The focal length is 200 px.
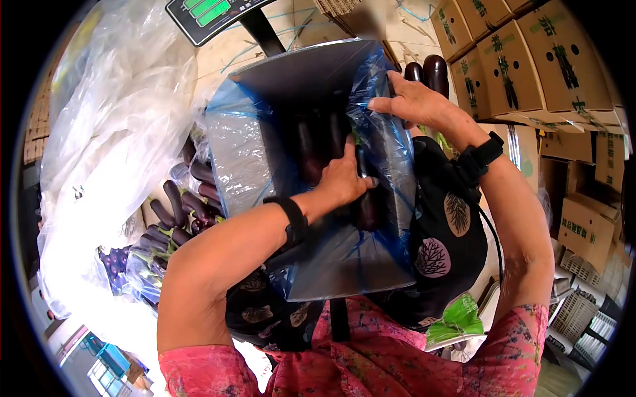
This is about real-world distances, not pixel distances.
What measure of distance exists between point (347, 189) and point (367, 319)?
24.0 centimetres

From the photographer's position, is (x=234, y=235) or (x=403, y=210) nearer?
(x=234, y=235)

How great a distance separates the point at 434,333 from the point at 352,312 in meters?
0.456

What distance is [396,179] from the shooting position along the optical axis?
290 millimetres

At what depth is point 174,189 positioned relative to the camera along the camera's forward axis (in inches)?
24.22

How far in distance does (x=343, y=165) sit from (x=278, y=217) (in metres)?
0.153

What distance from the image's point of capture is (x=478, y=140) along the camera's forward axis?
0.165 m

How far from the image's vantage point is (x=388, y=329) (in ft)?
1.021

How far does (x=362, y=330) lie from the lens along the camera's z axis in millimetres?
312

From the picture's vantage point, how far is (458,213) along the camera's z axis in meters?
0.221

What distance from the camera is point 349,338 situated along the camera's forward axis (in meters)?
0.302

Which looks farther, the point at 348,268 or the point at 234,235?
the point at 348,268

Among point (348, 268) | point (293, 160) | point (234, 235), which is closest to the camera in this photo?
point (234, 235)

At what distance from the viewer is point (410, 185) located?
0.319 m

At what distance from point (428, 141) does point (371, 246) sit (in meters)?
0.230

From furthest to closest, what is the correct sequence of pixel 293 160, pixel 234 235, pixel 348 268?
1. pixel 293 160
2. pixel 348 268
3. pixel 234 235

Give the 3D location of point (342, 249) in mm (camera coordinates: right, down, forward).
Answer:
(28, 80, 363)

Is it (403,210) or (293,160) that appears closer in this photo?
(403,210)

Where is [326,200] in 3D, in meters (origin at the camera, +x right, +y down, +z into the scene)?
(-0.001, -0.007, 0.276)

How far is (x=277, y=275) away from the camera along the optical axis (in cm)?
28.0

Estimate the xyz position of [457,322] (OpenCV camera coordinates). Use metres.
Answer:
(0.524, 0.472, 0.594)

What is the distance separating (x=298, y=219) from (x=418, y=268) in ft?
0.561

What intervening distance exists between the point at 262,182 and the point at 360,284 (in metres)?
0.201
